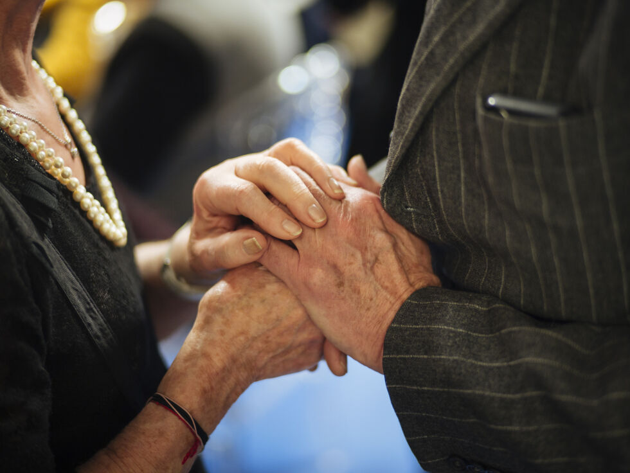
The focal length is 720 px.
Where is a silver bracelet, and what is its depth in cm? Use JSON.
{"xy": [178, 280], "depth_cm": 59.1}
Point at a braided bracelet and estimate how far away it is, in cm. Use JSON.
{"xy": [185, 420], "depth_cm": 46.1}
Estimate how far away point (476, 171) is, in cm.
41.7
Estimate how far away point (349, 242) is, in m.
0.488
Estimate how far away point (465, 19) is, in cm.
39.7
